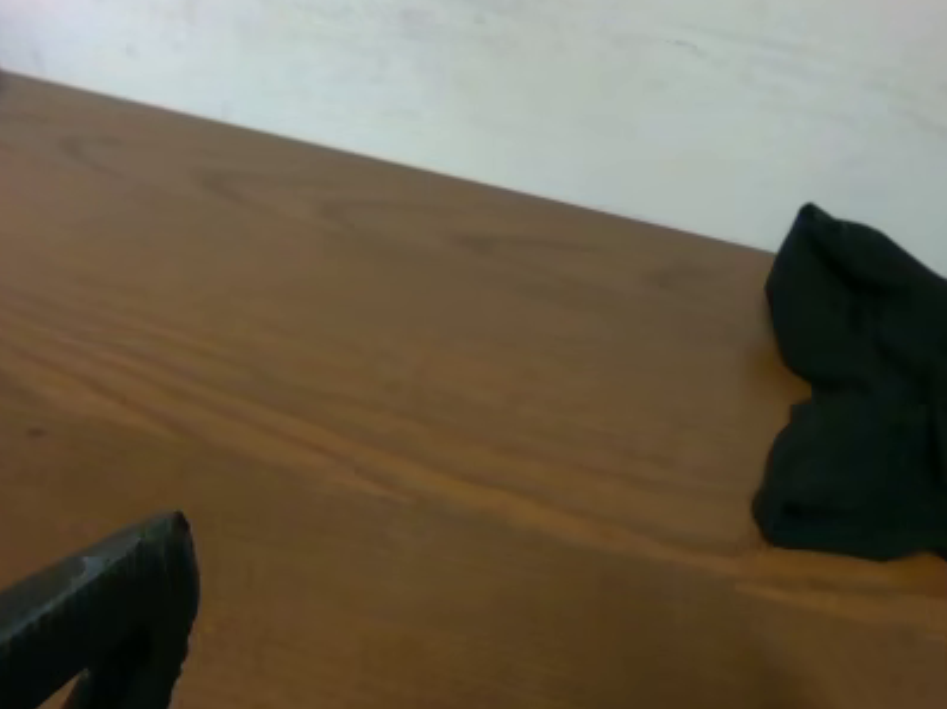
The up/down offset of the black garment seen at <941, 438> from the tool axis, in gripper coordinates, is 15.3 cm down.
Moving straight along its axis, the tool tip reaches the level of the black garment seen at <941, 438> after 24.8 cm.
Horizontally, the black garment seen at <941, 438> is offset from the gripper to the right.
